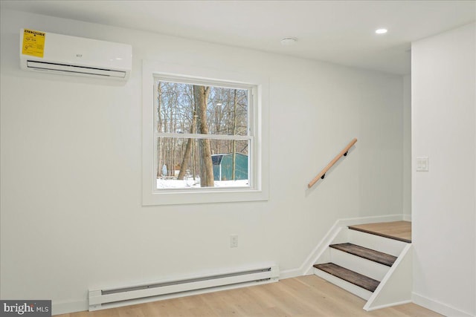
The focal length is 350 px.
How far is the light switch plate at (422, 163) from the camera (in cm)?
311.1
